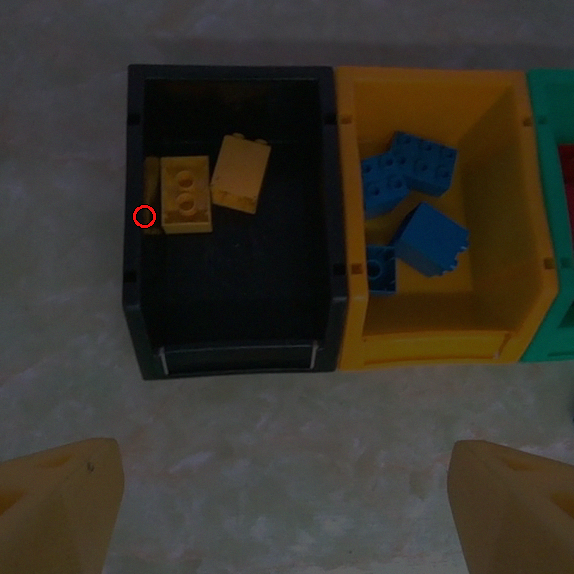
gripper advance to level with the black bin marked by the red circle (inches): 6.9
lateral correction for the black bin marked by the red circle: left
